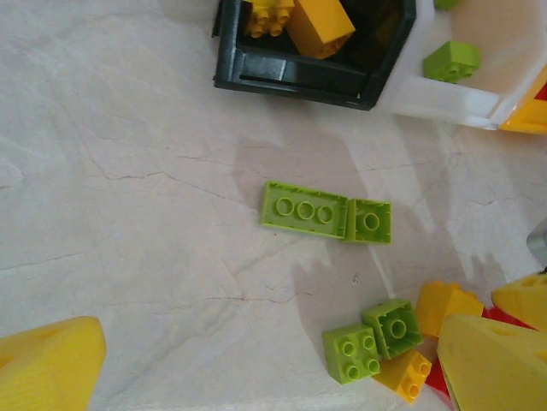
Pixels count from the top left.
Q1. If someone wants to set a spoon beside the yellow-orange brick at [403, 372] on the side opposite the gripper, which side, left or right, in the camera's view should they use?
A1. right

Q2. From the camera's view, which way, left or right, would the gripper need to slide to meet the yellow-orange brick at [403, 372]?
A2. right

